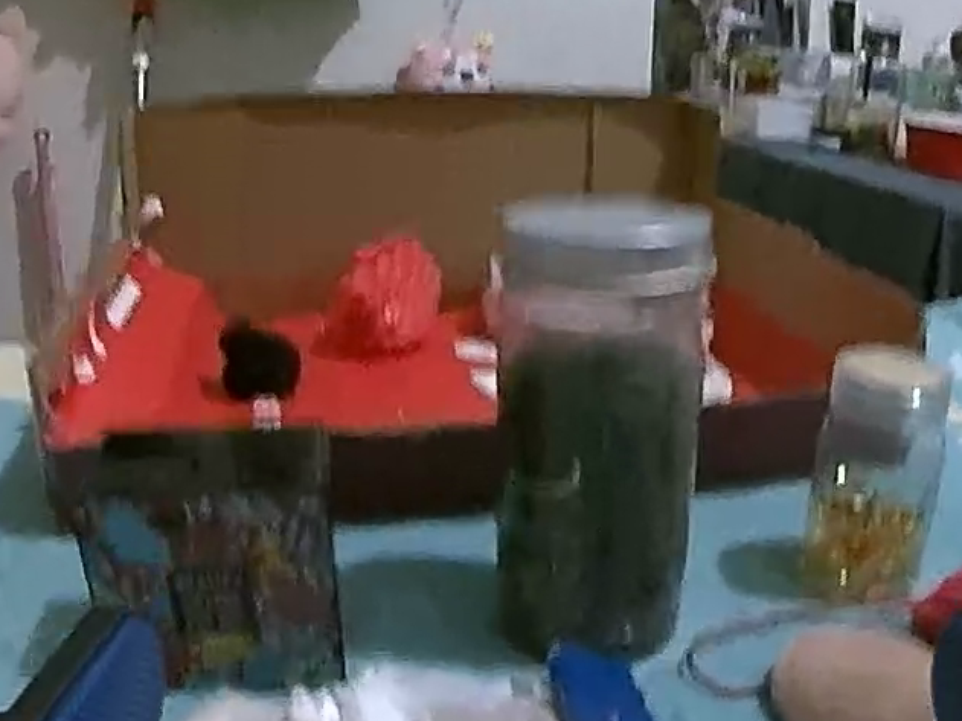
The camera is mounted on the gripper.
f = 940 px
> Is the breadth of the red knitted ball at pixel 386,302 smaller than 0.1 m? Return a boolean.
true
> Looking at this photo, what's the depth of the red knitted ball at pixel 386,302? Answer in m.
0.480 m
